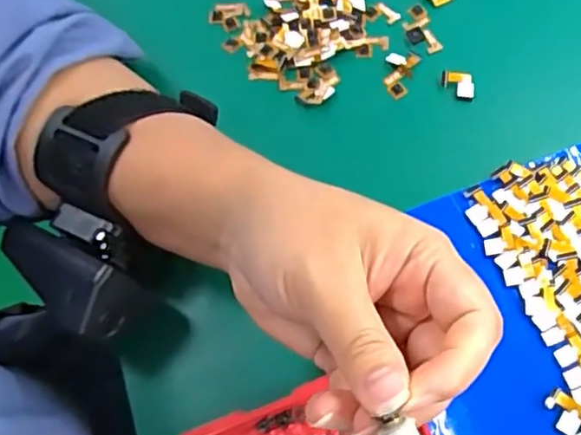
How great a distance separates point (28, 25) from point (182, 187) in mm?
101

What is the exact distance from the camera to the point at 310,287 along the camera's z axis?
20.5 centimetres

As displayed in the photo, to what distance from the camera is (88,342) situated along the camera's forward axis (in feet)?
1.333

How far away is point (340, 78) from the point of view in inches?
13.72

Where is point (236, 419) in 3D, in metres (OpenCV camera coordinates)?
(-0.020, 0.085, 0.275)

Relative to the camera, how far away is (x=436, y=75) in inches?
13.37

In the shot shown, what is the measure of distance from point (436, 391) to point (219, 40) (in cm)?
25.4

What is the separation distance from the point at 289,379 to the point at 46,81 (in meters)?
0.157

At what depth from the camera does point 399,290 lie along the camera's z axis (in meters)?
0.214

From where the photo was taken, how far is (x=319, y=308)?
0.202m

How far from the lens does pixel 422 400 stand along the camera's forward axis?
18.0 centimetres

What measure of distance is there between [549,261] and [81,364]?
10.48 inches

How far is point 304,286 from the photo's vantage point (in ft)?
0.675

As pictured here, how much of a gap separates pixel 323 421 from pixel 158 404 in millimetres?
119

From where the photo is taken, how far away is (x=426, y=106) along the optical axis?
340mm

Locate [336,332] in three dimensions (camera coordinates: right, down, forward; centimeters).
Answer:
(1.5, 3.6, 19.6)

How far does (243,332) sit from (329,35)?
169mm

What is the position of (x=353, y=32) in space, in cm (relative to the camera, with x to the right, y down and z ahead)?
(3.7, -10.3, 35.9)
